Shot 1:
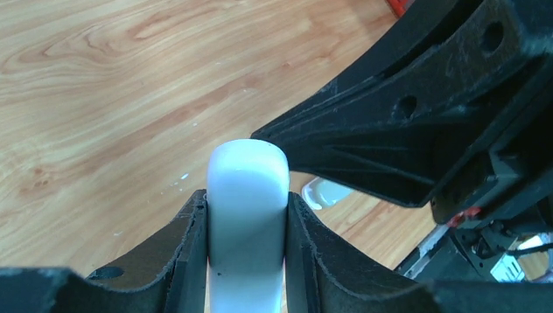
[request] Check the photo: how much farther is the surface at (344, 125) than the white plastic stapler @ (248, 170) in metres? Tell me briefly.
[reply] 0.020 m.
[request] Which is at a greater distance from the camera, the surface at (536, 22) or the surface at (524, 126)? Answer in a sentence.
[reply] The surface at (524, 126) sits farther back.
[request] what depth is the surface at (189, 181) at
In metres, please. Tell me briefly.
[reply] 0.359 m.
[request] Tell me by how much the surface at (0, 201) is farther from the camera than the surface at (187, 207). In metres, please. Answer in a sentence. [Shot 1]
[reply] The gap is 0.169 m.
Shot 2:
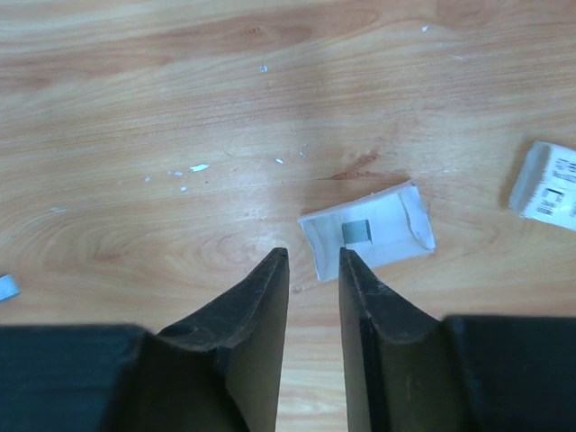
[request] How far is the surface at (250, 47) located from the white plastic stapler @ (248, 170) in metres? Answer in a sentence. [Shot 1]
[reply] It comes to 0.329 m.
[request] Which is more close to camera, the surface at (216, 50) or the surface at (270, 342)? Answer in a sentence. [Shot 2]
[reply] That's the surface at (270, 342).
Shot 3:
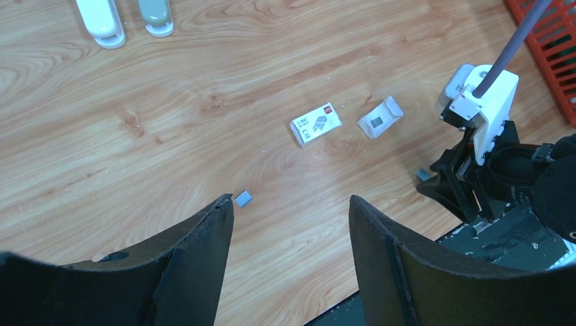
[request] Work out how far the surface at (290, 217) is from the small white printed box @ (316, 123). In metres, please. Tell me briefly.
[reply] Roughly 0.113 m in a straight line.
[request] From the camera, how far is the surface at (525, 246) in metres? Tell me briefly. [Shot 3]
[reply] Roughly 0.405 m.
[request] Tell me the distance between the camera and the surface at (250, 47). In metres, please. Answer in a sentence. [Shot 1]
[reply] Its depth is about 0.423 m.
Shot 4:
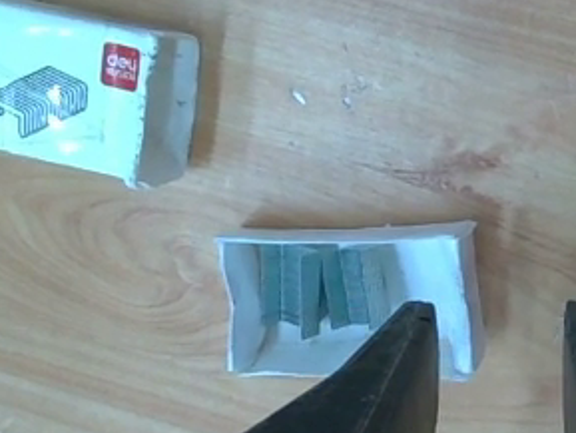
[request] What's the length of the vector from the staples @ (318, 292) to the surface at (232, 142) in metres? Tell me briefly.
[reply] Roughly 0.037 m.
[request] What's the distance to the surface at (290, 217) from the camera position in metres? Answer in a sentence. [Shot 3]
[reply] The camera is 0.343 m from the surface at (290, 217).
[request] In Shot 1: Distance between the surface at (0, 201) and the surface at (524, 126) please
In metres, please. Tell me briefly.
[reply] roughly 0.346 m
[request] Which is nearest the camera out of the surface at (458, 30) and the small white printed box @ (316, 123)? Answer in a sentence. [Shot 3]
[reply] The small white printed box @ (316, 123) is the nearer one.
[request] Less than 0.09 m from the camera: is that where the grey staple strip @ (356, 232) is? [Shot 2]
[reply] No.
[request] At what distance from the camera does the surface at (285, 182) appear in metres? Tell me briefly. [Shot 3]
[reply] Roughly 0.347 m.
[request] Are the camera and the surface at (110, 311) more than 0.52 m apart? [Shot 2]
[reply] No.
